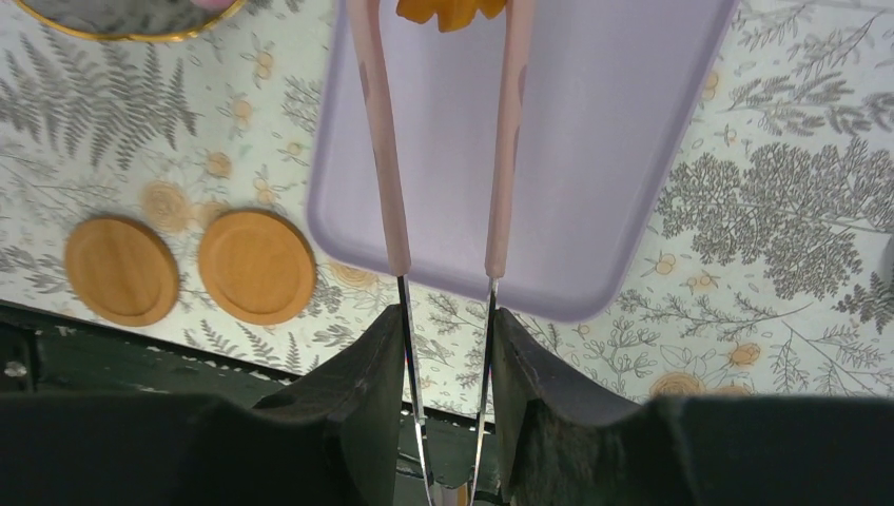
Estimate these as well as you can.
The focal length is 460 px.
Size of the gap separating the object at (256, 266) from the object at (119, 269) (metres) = 0.021 metres
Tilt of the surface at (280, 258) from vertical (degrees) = 89°
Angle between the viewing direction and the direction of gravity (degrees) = 19°
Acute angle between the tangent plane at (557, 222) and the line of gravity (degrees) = 89°
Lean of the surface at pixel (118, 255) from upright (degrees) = 89°
